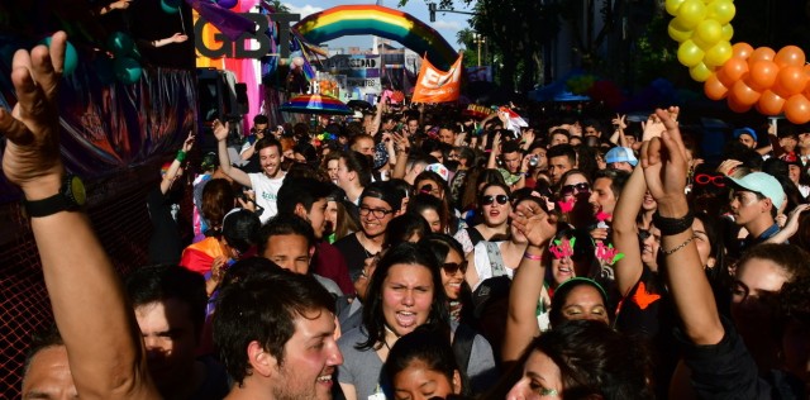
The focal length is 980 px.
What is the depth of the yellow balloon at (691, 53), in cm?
1003.9
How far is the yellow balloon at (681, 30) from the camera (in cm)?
1021.1
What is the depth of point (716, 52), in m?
9.836
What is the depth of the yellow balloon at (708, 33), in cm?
984.4
